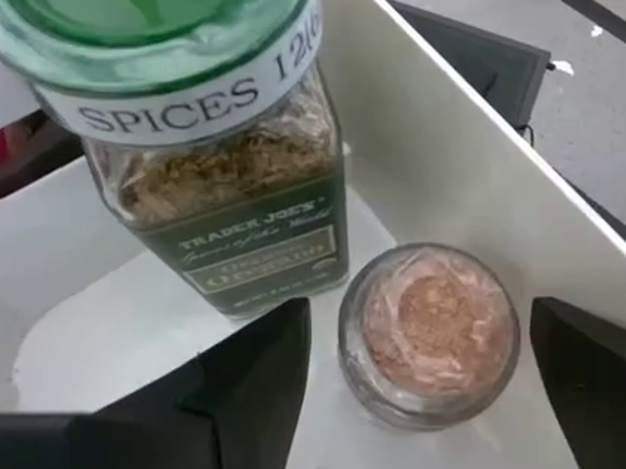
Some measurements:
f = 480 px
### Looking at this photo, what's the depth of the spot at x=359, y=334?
Close to 9 centimeters.

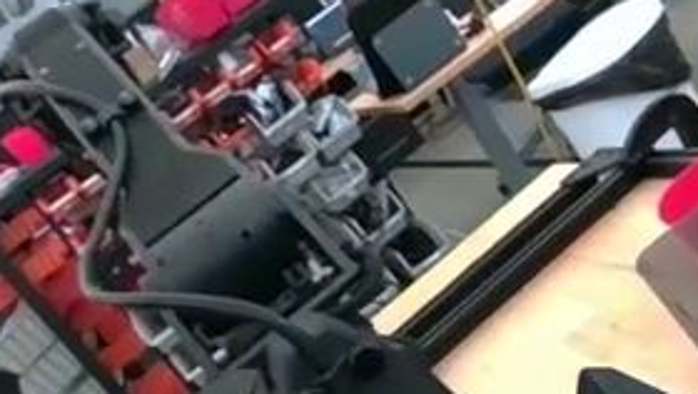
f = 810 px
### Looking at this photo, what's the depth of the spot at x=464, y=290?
Close to 76 centimeters.

